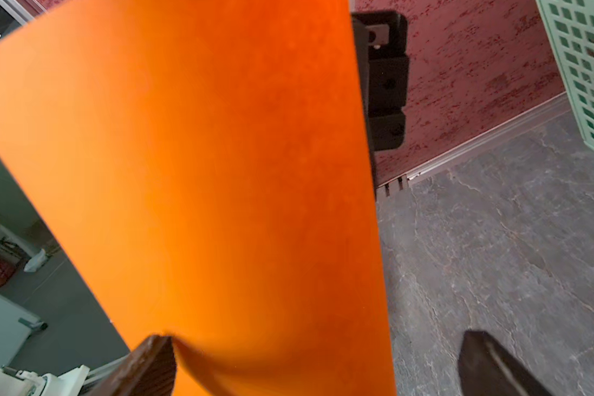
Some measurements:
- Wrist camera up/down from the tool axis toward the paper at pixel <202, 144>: Up
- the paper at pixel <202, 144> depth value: 7.1 centimetres
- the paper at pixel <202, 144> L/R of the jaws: Left
